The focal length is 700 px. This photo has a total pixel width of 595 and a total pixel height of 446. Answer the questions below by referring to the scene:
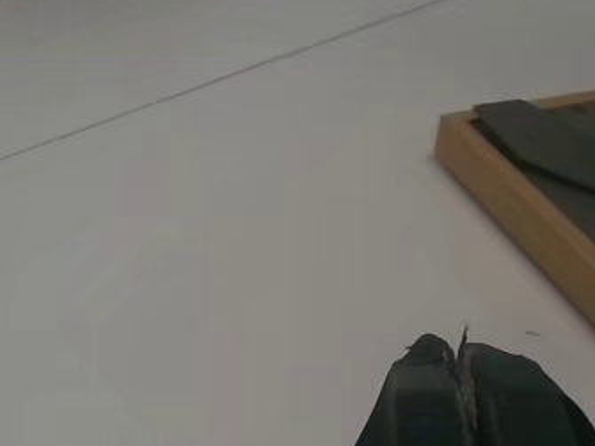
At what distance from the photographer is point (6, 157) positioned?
315 millimetres

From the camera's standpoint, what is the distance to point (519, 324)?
0.240m

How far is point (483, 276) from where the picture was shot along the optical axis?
0.260m

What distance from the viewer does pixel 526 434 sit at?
0.066m

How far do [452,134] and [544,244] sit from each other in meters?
0.069

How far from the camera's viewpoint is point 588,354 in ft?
0.749

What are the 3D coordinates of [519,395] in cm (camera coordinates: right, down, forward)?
(2.4, 1.9, 7.2)

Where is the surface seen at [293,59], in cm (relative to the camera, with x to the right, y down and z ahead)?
(0.0, -8.6, 38.7)

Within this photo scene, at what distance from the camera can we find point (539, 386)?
0.077 meters

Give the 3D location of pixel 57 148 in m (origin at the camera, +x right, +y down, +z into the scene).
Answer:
(-0.100, -0.031, 0.319)

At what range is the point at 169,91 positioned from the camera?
1.172ft

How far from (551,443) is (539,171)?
219 mm

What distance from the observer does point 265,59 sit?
1.264 ft

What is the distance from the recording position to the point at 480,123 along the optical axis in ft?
0.974
